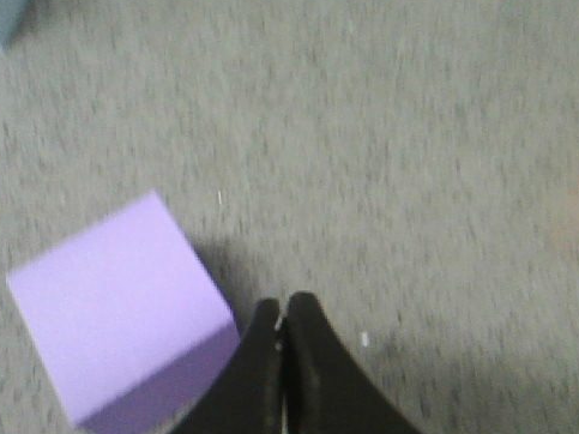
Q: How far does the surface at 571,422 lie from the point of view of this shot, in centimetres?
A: Maybe 24.8 centimeters.
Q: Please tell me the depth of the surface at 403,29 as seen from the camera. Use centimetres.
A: About 34.1 centimeters from the camera.
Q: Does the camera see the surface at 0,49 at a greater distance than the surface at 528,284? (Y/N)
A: Y
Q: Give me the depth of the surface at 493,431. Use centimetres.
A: The camera is 24.6 centimeters from the surface at 493,431.
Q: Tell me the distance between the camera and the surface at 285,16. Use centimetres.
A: Roughly 34.7 centimeters.
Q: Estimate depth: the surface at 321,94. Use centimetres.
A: 32.1 centimeters.
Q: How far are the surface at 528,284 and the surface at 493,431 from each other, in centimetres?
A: Looks like 6.7 centimeters.
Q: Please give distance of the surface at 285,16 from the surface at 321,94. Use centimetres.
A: My estimate is 6.2 centimeters.
